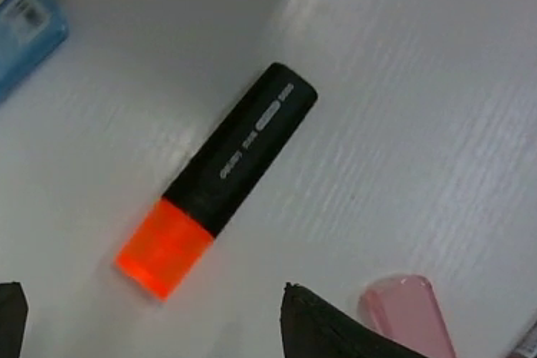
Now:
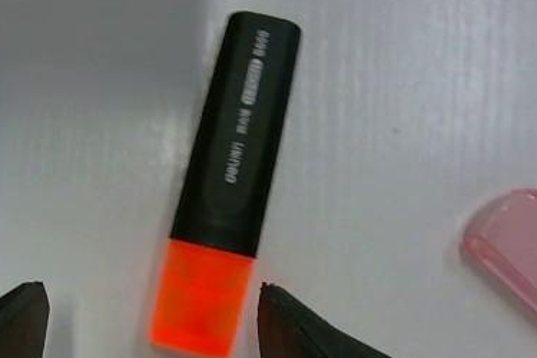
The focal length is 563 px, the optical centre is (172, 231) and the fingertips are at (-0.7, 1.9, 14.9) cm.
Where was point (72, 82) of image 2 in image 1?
[142, 56]
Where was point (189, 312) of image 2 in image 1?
[153, 256]
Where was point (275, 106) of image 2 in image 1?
[275, 140]
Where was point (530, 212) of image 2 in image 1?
[417, 292]
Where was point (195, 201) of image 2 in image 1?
[193, 179]
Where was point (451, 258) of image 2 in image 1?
[352, 303]
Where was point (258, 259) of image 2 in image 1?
[216, 240]
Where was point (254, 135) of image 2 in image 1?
[252, 152]
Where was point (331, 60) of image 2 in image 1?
[329, 127]
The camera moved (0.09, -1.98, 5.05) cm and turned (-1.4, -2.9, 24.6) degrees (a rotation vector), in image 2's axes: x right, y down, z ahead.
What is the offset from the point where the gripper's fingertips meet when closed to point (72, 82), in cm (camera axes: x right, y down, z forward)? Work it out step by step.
Match in image 1: (142, 56)
Lens distortion: small
With the camera's turn undone = (142, 56) rotated by (1.4, 2.9, -24.6) degrees = (96, 65)
Shift in x = 96 − 72 = 24 px
Pixels from centre = 96 − 172 = -76 px
Depth = (focal length × move right − pixels from centre × move ahead) ÷ shift = (563 × 0.09 − (-76) × 5.05) ÷ 24 = (50.67 − (-383.8)) ÷ 24 = 434.47 ÷ 24 = 18.1 cm
Right of the camera = (x − centre x) × depth ÷ focal length = (72 − 172) × 18.1 ÷ 563 = -3.2 cm
Down from the camera = (y − centre y) × depth ÷ focal length = (82 − 231) × 18.1 ÷ 563 = -4.8 cm
From the fingertips = (right, down, depth) − fingertips = (-3.2, -4.8, 18.1) − (-0.7, 1.9, 14.9) = (-2.5, -6.7, 3.2) cm
Would closing now pinch that exact spot? no
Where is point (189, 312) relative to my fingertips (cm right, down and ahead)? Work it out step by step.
Match in image 1: (153, 256)
Lens distortion: small
With the camera's turn undone = (153, 256) rotated by (1.4, 2.9, -24.6) degrees = (190, 242)
Shift in y = 242 − 312 = -70 px
Pixels from centre = 242 − 231 = 11 px
Depth = (focal length × move down − pixels from centre × move ahead) ÷ shift = (563 × (-1.98) − 11 × 5.05) ÷ (-70) = (-1114.74 − 55.55) ÷ (-70) = -1170.29 ÷ (-70) = 16.7 cm
Right of the camera = (x − centre x) × depth ÷ focal length = (189 − 172) × 16.7 ÷ 563 = 0.5 cm
Down from the camera = (y − centre y) × depth ÷ focal length = (312 − 231) × 16.7 ÷ 563 = 2.4 cm
From the fingertips = (right, down, depth) − fingertips = (0.5, 2.4, 16.7) − (-0.7, 1.9, 14.9) = (1.2, 0.5, 1.8) cm
Would closing now pinch that exact spot? maybe
